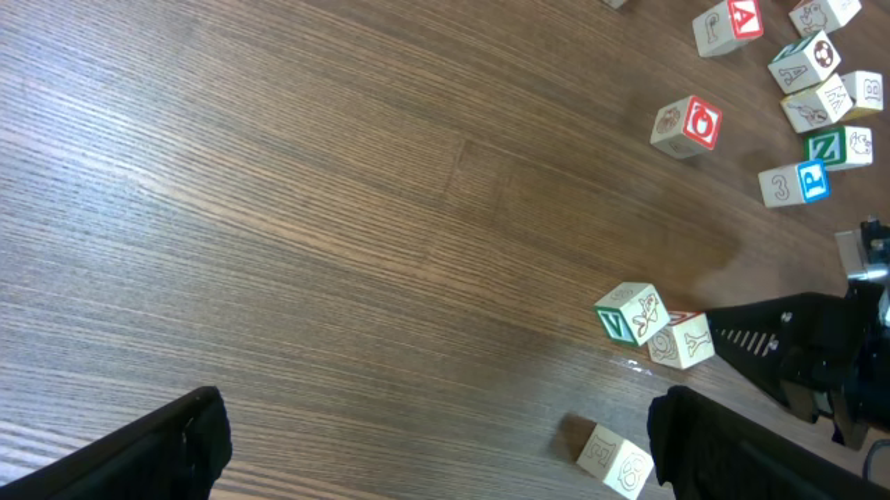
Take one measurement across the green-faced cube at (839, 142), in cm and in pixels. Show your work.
Real size ≈ 3.4 cm
Endpoints: (839, 127), (839, 170)
Size in the image = 170 - 127 = 43 px
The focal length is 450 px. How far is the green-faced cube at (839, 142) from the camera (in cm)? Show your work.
Depth = focal length * real size / size in the image = 450 * 3.4 / 43 = 35.6 cm
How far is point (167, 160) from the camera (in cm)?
23.8
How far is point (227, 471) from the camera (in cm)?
24.0
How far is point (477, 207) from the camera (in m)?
0.289
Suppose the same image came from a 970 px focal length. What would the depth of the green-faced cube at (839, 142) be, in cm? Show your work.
Depth = focal length * real size / size in the image = 970 * 3.4 / 43 = 76.7 cm
